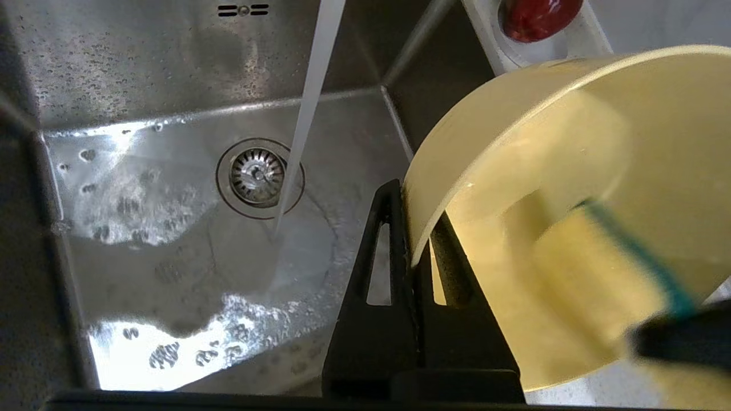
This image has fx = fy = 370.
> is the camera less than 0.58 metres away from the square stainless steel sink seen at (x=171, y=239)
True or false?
true
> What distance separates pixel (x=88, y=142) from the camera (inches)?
17.5 inches
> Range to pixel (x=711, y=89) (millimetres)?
116 millimetres
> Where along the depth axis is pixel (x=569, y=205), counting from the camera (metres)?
0.168 metres
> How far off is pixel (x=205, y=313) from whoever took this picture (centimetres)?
43.9 centimetres
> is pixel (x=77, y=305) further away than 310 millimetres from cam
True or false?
true
